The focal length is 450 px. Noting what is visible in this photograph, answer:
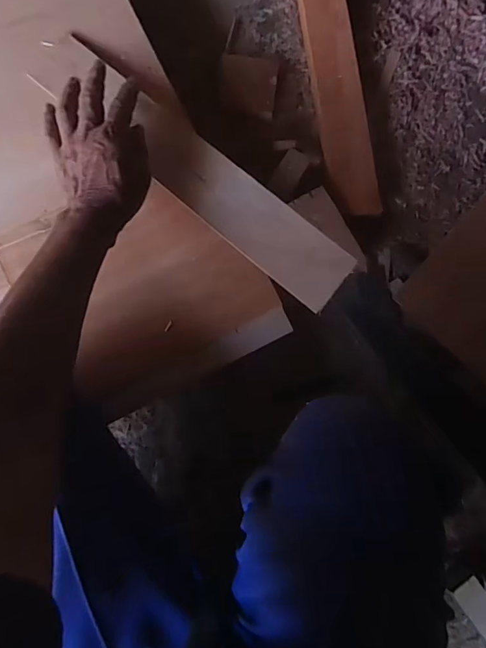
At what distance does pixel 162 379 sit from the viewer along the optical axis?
20.62 inches

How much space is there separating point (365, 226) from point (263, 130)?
202mm

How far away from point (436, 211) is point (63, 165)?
0.494 m

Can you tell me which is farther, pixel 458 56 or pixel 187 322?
pixel 458 56

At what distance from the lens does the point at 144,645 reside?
375mm

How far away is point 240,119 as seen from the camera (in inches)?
25.43

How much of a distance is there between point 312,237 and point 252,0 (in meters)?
0.432

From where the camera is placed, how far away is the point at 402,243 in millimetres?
634

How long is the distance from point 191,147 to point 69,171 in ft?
0.441

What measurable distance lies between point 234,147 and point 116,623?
57.5 centimetres

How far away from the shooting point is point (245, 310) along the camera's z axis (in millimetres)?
541

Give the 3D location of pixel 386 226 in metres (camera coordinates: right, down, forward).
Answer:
(0.208, -0.141, 0.638)

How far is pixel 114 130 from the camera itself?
1.460ft

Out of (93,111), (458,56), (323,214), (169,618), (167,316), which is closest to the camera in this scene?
(169,618)

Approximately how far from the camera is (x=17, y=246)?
21.40 inches

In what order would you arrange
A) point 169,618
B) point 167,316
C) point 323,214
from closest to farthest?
point 169,618 < point 167,316 < point 323,214

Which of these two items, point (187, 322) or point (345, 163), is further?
point (345, 163)

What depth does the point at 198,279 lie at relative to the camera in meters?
0.535

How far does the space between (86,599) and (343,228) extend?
48.0 centimetres

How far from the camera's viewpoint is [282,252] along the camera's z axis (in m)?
0.483

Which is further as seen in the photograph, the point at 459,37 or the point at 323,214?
the point at 459,37

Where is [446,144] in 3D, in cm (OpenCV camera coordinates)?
(30.0, -26.5, 64.2)

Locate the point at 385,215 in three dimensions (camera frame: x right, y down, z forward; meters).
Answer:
(0.207, -0.157, 0.638)
